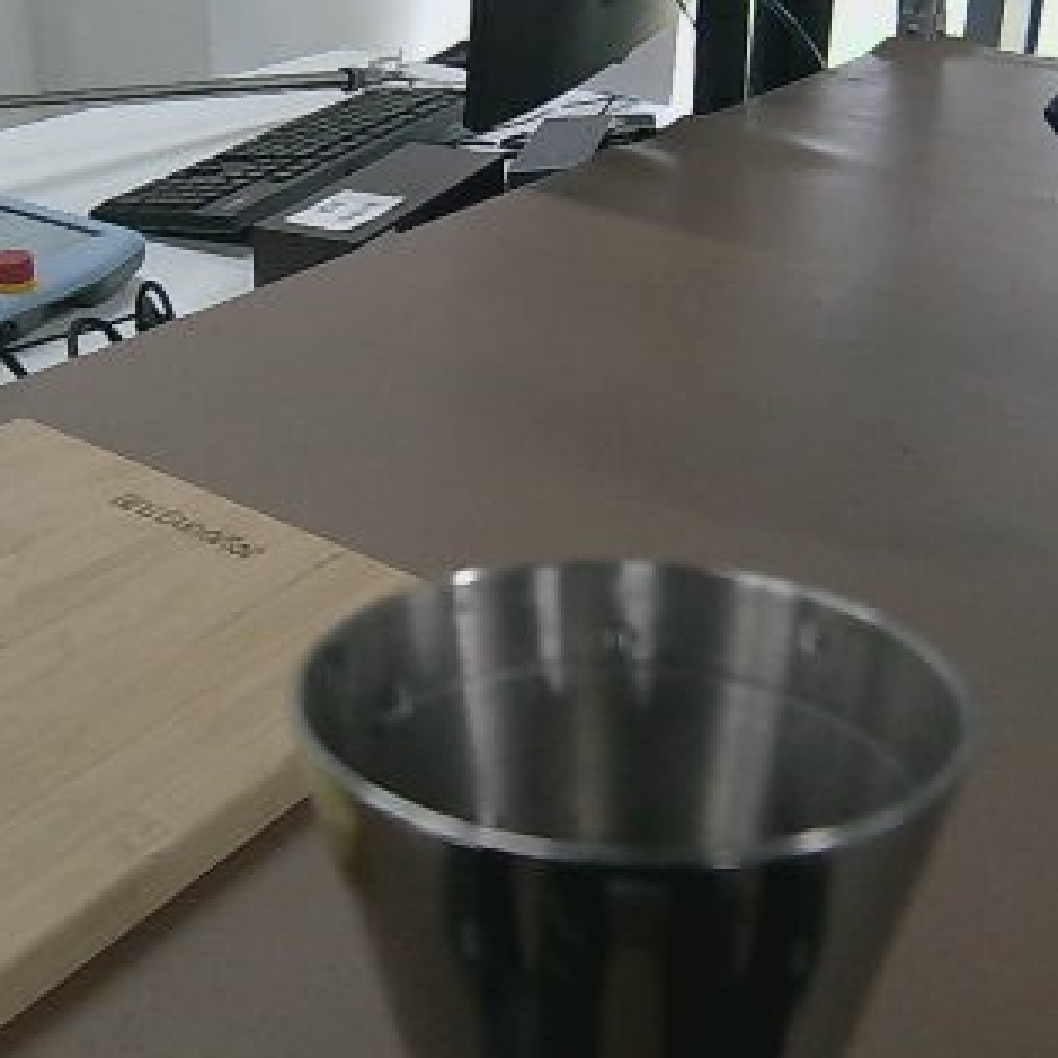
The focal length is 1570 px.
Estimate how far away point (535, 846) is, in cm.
15.1
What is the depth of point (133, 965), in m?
0.384
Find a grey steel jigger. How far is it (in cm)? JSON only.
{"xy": [630, 802], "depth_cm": 19.5}
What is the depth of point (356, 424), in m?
0.671
